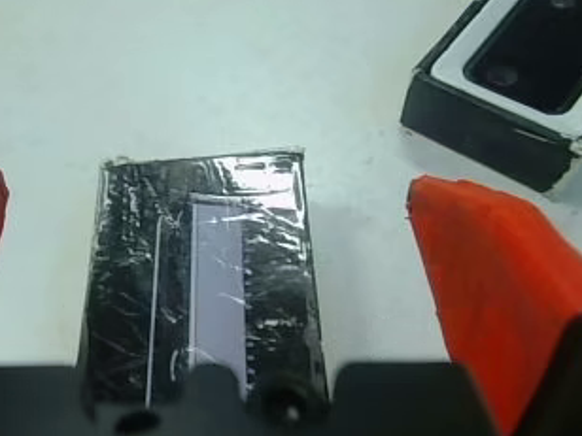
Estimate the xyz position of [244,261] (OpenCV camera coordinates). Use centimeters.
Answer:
(-1.1, 1.0, 13.7)

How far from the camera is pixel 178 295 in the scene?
0.132m

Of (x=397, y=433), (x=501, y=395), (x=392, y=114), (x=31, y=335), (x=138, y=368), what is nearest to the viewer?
(x=397, y=433)

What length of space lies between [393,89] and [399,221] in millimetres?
51

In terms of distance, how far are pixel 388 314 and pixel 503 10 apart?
0.322 feet

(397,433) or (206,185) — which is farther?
(206,185)

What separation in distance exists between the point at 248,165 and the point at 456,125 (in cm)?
6.3

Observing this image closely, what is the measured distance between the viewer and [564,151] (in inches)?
6.14

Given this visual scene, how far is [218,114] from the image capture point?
0.635ft

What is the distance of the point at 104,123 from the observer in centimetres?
19.4

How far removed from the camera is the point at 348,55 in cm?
20.5

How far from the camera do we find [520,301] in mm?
88

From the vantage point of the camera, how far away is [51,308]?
0.514 ft

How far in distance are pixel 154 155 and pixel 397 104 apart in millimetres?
81

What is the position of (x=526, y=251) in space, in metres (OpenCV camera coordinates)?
(0.034, 0.005, 0.089)

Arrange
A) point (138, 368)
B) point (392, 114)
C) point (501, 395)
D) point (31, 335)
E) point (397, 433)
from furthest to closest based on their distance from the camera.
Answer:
point (392, 114), point (31, 335), point (138, 368), point (501, 395), point (397, 433)

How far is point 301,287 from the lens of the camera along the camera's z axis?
5.23 inches

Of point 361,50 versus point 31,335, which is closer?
point 31,335

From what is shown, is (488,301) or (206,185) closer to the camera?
(488,301)

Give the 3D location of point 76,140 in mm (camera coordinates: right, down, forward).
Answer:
(-74, -27, 190)

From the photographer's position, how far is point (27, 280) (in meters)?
0.162

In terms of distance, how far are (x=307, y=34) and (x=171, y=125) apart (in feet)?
0.200

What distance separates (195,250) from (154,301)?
0.65 inches
